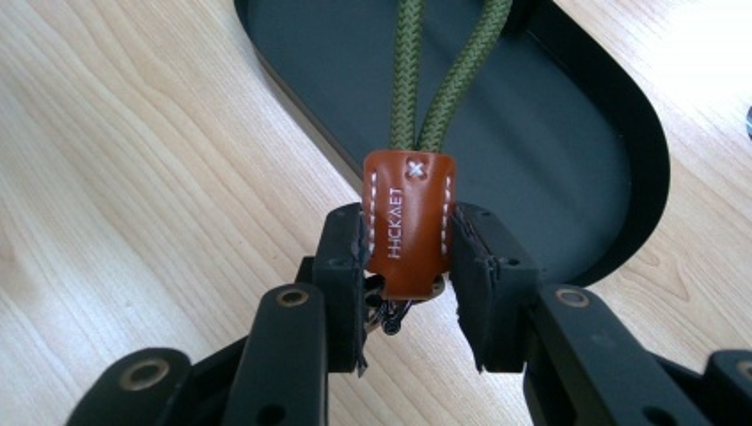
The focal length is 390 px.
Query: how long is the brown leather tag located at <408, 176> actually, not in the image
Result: 3.3 centimeters
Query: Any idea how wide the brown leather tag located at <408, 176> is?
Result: 1.9 centimeters
